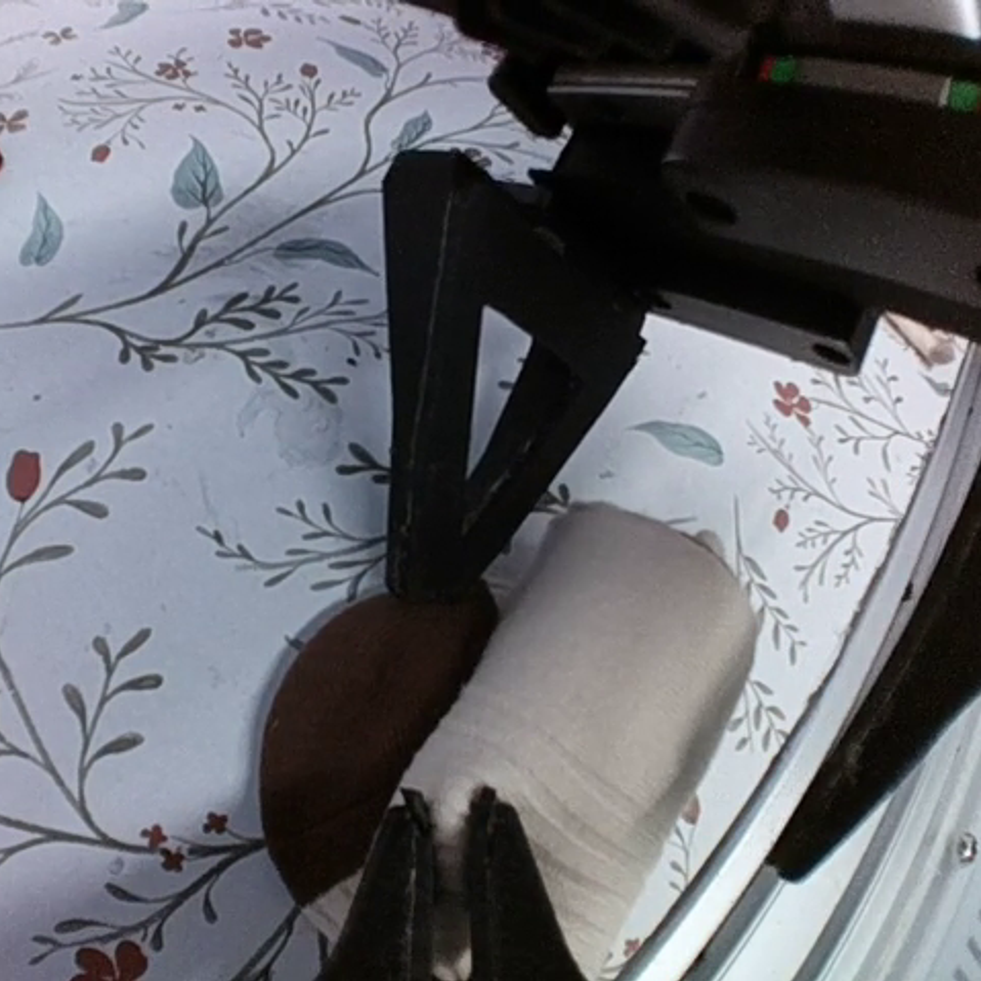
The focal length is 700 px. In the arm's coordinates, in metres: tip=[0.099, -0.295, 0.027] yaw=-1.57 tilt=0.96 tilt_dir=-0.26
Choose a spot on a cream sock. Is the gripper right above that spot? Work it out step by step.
Cream sock: at (594, 707)
Spot straight below the gripper: (452, 835)
Gap right in the image ≈ 0.017 m
Gap up in the image ≈ 0.018 m
Image right, in the arm's axes = (cos(yaw), sin(yaw)) = (cos(-1.57), sin(-1.57)) = (0.001, -1.000)
Image up, in the arm's axes = (-sin(yaw), cos(yaw)) = (1.000, 0.001)
Move = gap right * image right + gap up * image up = 0.017 * (0.001, -1.000) + 0.018 * (1.000, 0.001) = (0.018, -0.017) m
New position = tip + move = (0.099, -0.295) + (0.018, -0.017) = (0.117, -0.312) m
Length of the move = sqrt(0.018^2 + (-0.017)^2) = 0.025 m
Lined up (within 0.02 m)? 0.025 >= 0.02, so no
